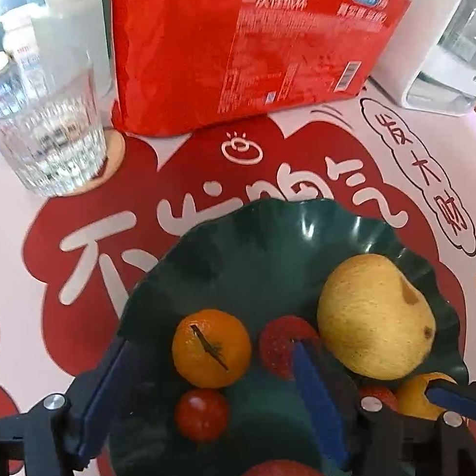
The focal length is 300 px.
Q1. What's the actual width across the small orange at x=212, y=345?
(a) 3.8 centimetres (b) 0.9 centimetres (c) 1.9 centimetres
A1. (a)

Q2. If you measured from the camera, would the dark green plate or the small orange at x=212, y=345 be closer?
(a) the small orange (b) the dark green plate
A2. (a)

